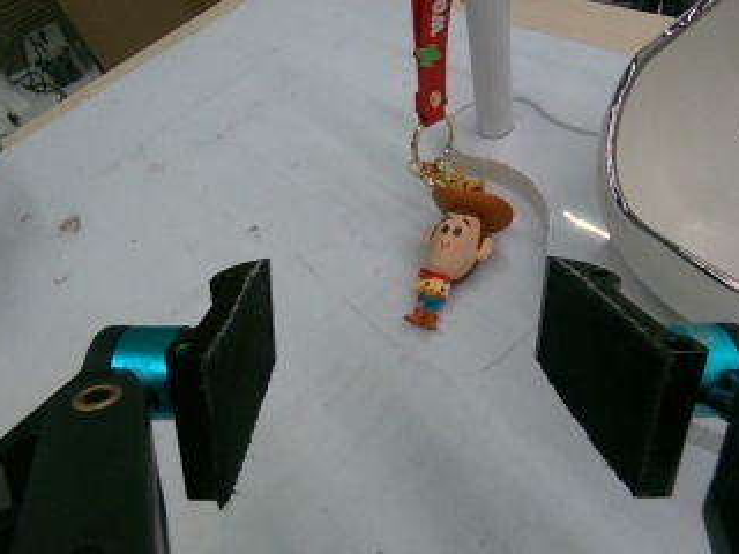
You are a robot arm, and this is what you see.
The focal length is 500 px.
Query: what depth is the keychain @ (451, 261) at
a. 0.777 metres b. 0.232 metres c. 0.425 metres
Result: b. 0.232 metres
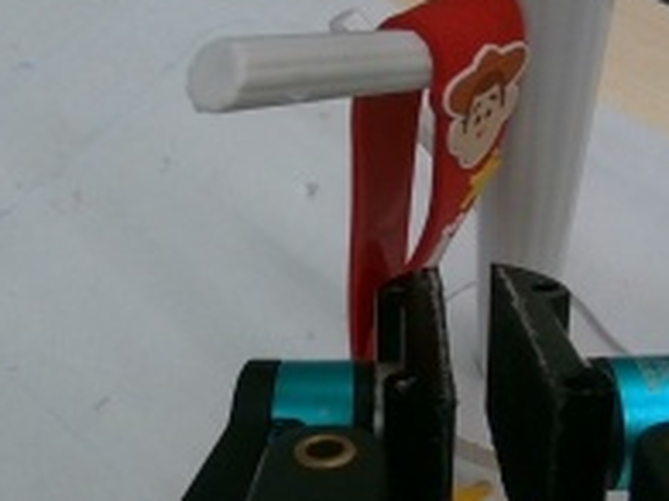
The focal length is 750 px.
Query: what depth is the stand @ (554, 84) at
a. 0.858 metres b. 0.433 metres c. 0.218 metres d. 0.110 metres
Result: d. 0.110 metres
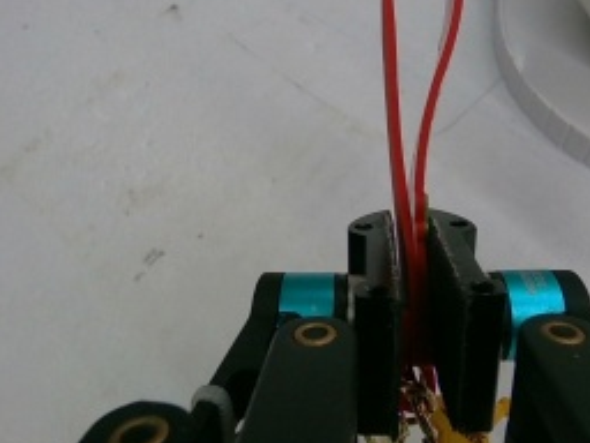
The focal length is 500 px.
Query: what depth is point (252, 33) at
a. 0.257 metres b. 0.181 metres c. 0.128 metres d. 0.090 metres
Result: a. 0.257 metres
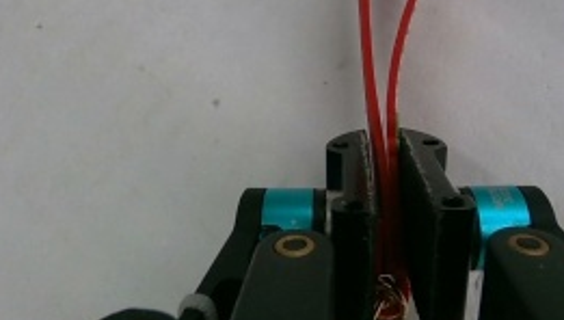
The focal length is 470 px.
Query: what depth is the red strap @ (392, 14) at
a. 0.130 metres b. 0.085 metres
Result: a. 0.130 metres
